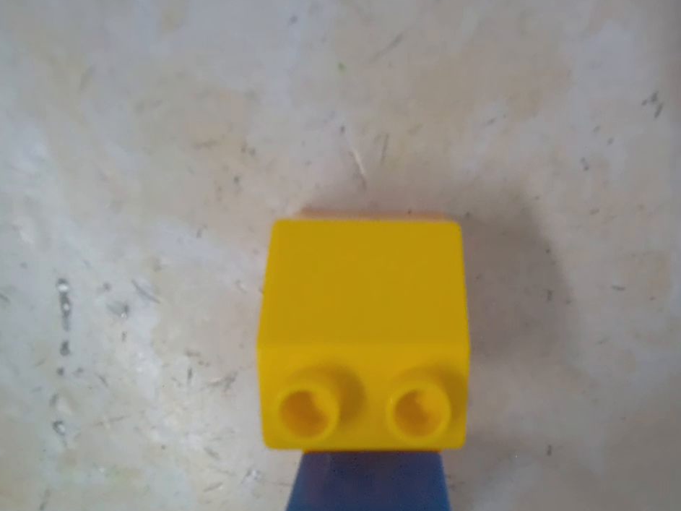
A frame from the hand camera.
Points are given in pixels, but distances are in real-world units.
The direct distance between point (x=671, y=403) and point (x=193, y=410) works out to 0.114 m.
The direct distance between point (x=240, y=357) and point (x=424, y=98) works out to 0.064 m.
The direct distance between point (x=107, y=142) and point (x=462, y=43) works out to 0.070 m.
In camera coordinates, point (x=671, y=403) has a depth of 0.102 m.
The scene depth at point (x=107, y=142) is 0.107 m.
